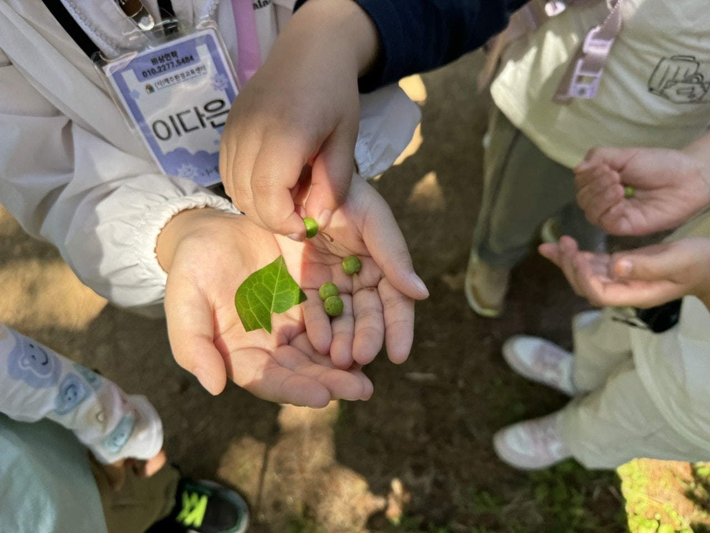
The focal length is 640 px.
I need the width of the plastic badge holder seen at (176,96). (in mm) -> 89 millimetres
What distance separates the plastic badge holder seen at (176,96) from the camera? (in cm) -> 48.8 centimetres
